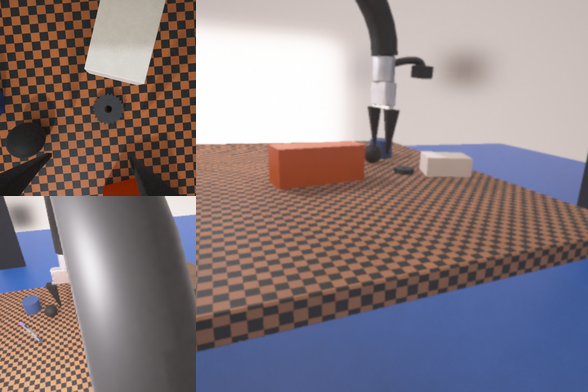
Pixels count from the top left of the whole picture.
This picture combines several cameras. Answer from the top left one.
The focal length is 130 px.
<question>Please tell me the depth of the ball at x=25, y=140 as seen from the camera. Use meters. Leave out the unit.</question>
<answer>0.155</answer>
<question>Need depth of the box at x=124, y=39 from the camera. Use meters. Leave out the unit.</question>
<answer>0.142</answer>
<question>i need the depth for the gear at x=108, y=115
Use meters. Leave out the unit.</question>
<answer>0.176</answer>
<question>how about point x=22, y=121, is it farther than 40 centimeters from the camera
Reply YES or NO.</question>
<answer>NO</answer>
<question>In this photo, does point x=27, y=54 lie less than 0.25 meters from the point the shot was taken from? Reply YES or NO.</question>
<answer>YES</answer>
